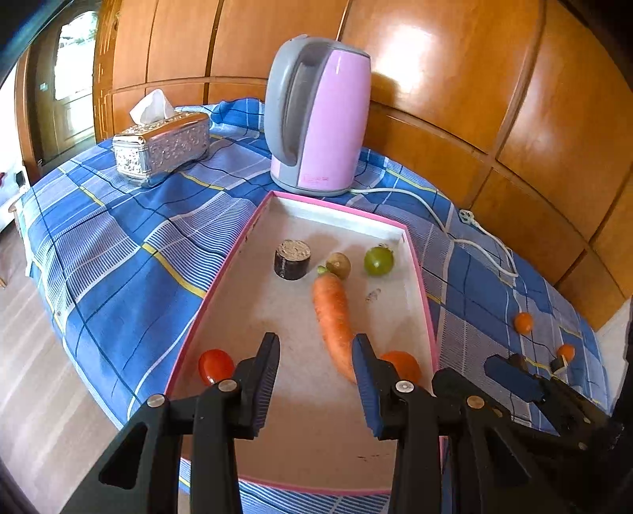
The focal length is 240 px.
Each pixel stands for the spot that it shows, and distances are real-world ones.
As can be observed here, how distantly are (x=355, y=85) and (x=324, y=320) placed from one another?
0.297 m

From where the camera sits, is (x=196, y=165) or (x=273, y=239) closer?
(x=273, y=239)

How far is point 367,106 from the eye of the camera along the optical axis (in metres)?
0.290

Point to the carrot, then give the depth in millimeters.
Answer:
[332,312], 192 millimeters

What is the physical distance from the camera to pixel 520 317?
10.56 inches

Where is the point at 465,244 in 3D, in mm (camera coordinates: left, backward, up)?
(-268, -368, 54)

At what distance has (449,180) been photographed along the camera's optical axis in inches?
17.40

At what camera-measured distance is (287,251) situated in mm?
226

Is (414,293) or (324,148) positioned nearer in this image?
(414,293)

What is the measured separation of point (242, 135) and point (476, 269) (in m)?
0.579

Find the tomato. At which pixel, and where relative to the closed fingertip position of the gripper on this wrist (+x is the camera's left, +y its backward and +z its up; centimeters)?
(216, 366), offset (6.4, -1.3, -2.5)

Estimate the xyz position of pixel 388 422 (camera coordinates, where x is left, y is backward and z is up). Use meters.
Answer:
(-0.023, -0.064, -0.046)

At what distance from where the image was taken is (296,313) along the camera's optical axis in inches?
8.38

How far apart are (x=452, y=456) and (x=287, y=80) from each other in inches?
12.55

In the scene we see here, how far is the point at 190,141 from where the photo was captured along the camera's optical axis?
35.1cm

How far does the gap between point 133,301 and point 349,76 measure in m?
0.358

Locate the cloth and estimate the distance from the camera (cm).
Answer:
[130, 237], 23.7 cm

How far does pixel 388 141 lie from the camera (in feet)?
1.466

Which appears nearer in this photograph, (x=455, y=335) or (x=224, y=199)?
(x=455, y=335)

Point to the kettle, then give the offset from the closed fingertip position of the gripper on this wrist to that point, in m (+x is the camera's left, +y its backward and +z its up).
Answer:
[321, 115], offset (-0.009, -0.137, 0.244)

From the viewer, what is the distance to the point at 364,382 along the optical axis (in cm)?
8.8
